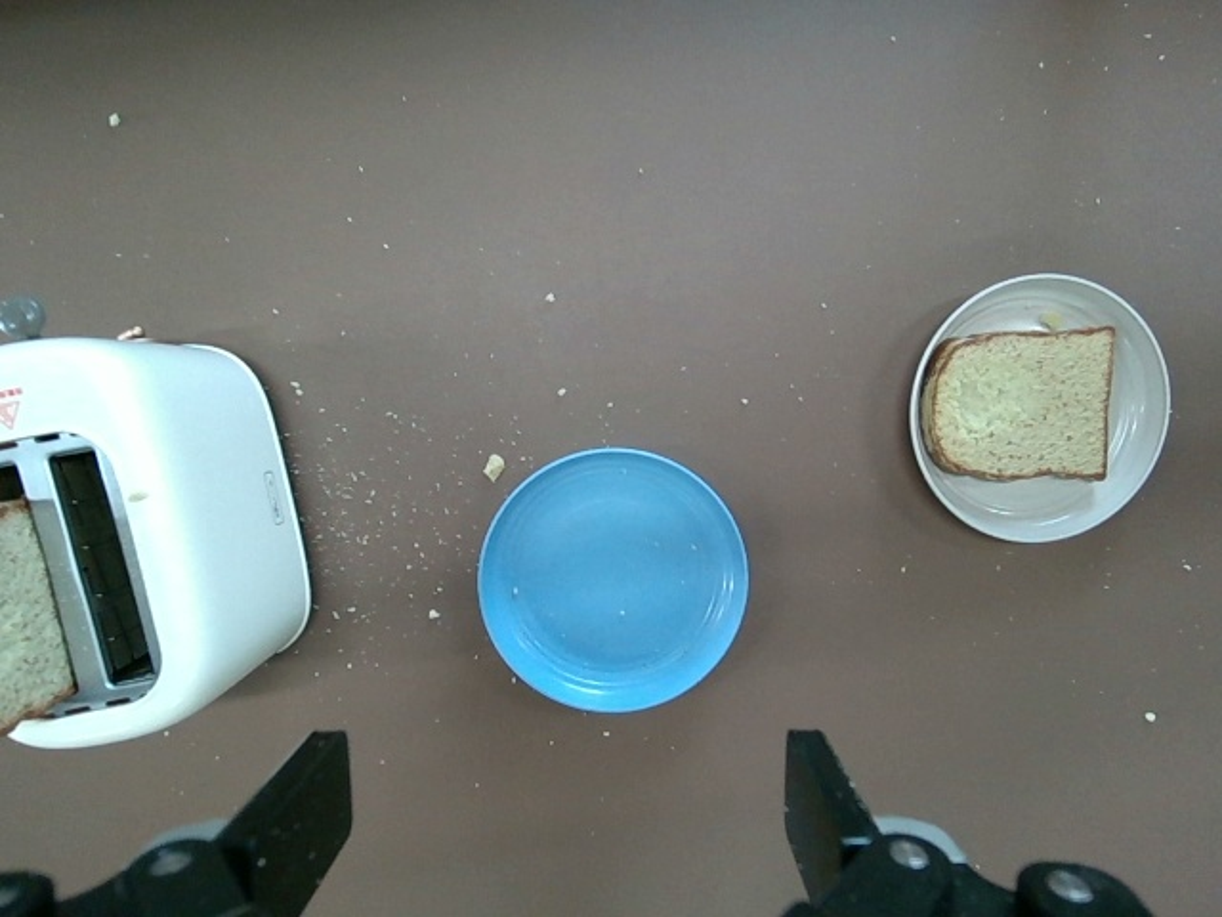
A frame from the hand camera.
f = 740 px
Suppose you trimmed away the right half of the picture. Would most of the white toaster remain?
[A] no [B] yes
Answer:
[B]
With x growing to the right, is centre_x minus the white toaster's x less than zero?
[A] yes [B] no
Answer:
[B]
